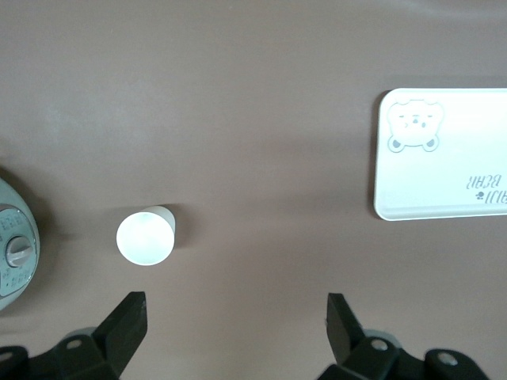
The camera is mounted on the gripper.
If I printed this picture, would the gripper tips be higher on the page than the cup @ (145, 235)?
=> No
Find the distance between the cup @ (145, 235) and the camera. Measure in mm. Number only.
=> 418
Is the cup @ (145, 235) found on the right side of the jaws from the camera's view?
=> No
